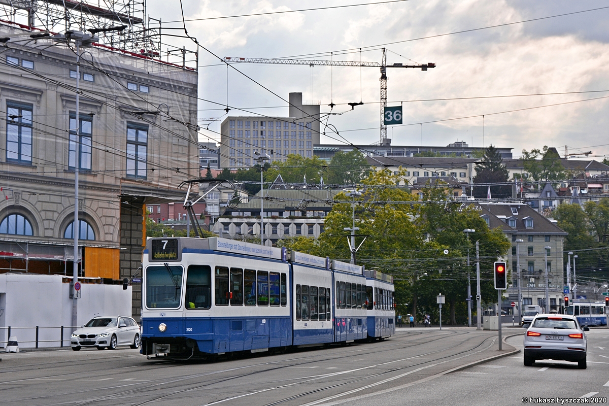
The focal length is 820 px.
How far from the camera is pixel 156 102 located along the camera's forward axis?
4362 centimetres

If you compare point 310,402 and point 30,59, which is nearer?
point 310,402

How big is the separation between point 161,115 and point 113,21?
6.65 m

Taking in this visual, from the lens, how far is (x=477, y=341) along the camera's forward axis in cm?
3881

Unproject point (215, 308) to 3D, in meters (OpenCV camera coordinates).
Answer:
(-2.27, 2.69, 20.86)

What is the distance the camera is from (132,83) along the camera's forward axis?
42.3 meters

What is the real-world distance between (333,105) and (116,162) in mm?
12957

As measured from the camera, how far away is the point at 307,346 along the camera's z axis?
31750mm

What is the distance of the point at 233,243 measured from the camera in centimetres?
2211

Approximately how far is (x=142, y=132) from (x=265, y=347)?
21511 millimetres

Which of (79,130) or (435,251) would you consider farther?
(435,251)

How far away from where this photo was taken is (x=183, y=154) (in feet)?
146

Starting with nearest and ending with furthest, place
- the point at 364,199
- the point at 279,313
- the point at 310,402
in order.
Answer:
1. the point at 310,402
2. the point at 279,313
3. the point at 364,199

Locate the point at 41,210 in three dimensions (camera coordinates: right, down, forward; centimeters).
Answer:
(-1206, 34, 3756)

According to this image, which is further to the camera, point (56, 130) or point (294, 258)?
point (56, 130)

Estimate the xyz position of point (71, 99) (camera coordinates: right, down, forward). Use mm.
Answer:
(-10971, -4869, 38562)

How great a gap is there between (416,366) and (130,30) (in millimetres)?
31157

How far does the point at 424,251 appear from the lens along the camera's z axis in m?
74.3

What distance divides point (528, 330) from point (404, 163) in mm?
23449

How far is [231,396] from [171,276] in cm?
801

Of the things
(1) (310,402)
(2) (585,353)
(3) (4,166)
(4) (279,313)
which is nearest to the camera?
(1) (310,402)

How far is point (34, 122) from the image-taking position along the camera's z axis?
122 ft

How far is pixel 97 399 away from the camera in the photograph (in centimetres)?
1263
